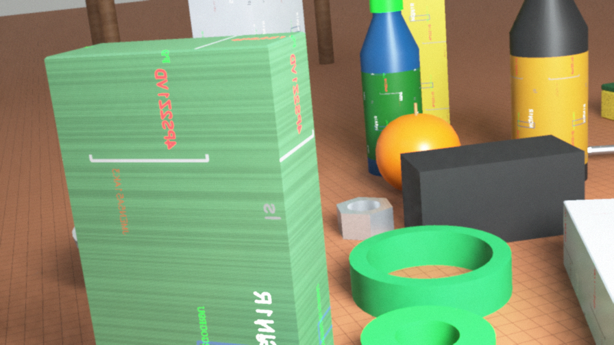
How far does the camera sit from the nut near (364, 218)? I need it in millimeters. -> 573 mm
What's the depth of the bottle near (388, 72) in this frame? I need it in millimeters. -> 701 mm
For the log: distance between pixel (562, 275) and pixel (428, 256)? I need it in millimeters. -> 84 mm
